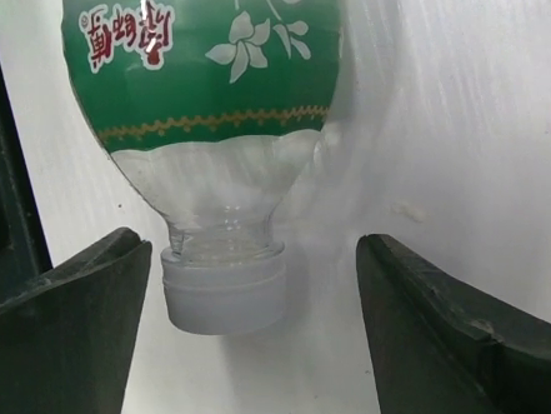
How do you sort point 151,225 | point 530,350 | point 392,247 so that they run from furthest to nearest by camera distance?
1. point 151,225
2. point 392,247
3. point 530,350

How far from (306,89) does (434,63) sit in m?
0.05

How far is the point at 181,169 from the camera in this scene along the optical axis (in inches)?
4.33

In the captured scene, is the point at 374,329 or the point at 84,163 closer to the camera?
the point at 374,329

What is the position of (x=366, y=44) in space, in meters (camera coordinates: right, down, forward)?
(0.025, -0.045, 0.147)

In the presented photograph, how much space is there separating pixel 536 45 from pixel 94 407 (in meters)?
0.13

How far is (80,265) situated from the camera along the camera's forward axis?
0.360 feet

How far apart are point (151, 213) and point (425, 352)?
0.11 meters

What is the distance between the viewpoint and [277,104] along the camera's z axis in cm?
10.7

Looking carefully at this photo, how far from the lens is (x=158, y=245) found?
181 mm

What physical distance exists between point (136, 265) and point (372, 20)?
9.1 centimetres

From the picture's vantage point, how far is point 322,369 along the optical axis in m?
0.17

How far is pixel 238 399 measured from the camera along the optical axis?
0.18m

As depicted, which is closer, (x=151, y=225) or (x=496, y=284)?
(x=496, y=284)

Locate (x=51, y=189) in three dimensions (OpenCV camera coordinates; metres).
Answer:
(-0.081, -0.006, 0.193)

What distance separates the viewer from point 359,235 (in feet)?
0.52

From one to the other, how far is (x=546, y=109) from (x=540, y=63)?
1.2cm

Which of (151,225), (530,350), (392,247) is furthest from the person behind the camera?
(151,225)

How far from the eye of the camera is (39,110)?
0.19m

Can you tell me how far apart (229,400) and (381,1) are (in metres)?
0.13

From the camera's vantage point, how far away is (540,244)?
0.466ft

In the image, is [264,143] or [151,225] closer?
[264,143]

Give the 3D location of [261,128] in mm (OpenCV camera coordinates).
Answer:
(-3, -16, 108)
